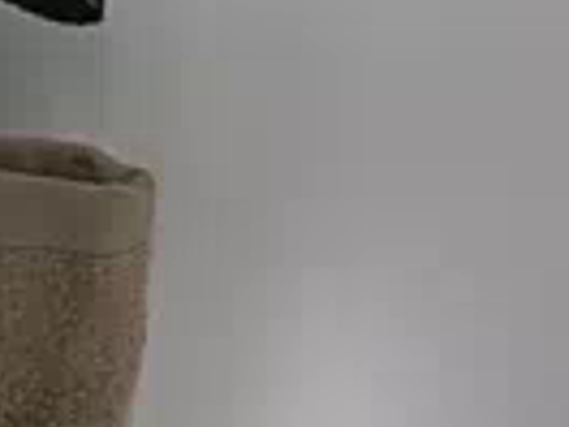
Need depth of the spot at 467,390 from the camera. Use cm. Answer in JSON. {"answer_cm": 35.9}
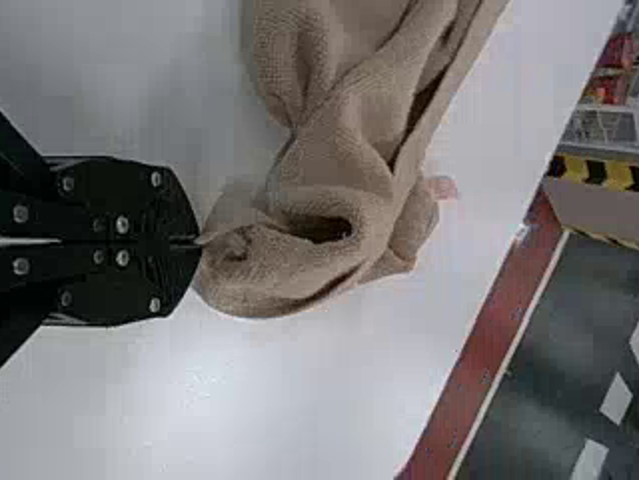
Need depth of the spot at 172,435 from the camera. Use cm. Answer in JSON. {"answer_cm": 26.3}
